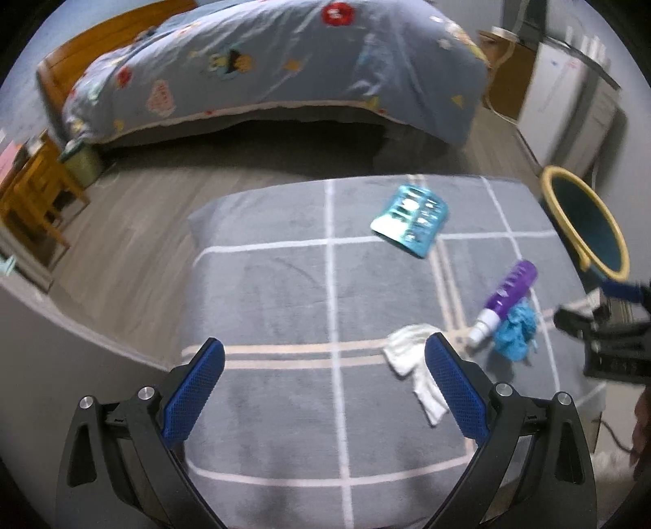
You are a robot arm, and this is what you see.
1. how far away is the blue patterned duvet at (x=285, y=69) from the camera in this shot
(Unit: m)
0.467 m, roughly.
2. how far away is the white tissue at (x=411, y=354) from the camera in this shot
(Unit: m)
0.204 m, roughly.
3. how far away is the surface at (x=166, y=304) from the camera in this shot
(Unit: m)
0.502 m, roughly.
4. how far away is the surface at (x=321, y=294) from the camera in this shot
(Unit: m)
0.246 m, roughly.
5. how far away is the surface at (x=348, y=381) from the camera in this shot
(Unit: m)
0.203 m, roughly.
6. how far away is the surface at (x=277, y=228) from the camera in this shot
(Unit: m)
0.290 m, roughly.
